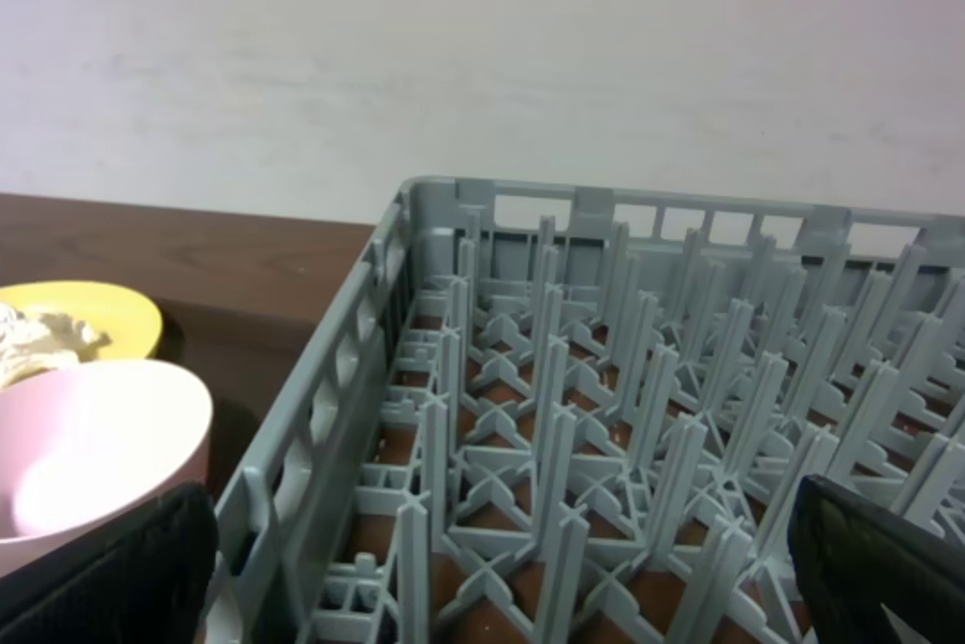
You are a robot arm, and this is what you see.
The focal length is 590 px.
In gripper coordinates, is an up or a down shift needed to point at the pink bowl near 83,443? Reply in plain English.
It's down.
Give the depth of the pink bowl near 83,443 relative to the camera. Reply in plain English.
I'd say 30 centimetres.
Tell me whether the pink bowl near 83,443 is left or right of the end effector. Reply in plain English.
Easy: left.
